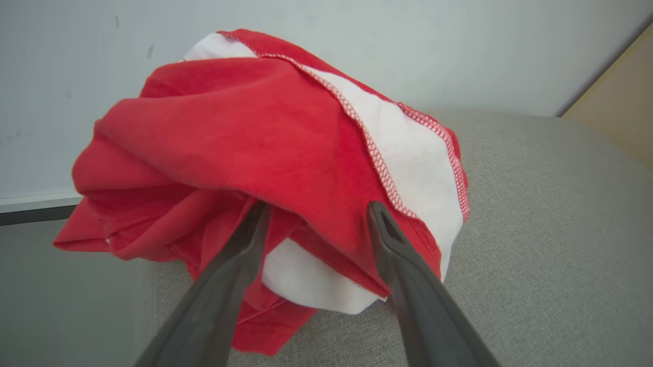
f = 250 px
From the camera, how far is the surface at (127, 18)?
29 cm

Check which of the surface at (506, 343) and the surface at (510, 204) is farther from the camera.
The surface at (510, 204)

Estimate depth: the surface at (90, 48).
30 cm

